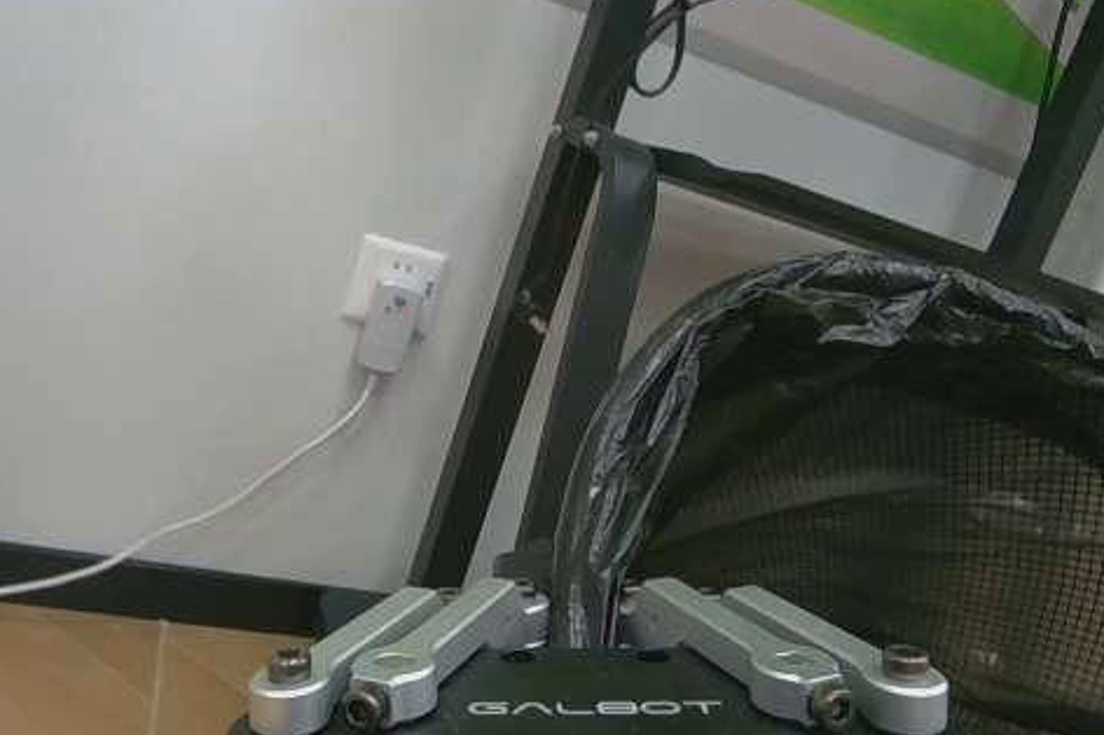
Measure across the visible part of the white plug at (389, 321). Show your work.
Real size ~ 9.3 cm
Edges: (378, 369), (402, 274)
Size in the image = sqrt((402 - 378)**2 + (369 - 274)**2) = 98 px
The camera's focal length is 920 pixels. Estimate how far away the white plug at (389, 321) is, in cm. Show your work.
Distance from the camera = focal length * real size / size in the image = 920 * 9.3 / 98 = 87.3 cm
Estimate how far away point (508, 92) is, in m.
0.869
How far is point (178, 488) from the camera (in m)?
0.895
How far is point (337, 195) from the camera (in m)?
0.853
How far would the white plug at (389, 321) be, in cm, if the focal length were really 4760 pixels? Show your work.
Distance from the camera = focal length * real size / size in the image = 4760 * 9.3 / 98 = 451.7 cm
